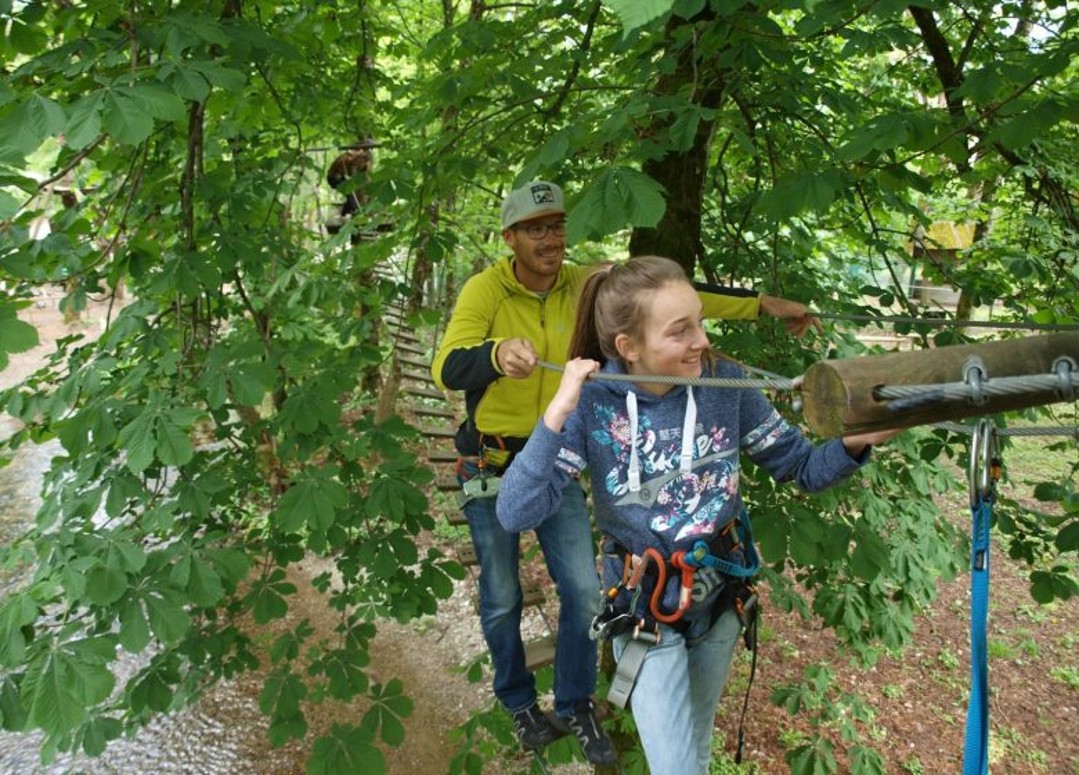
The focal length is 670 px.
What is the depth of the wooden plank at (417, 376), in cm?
799.6
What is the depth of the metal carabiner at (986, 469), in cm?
92.3
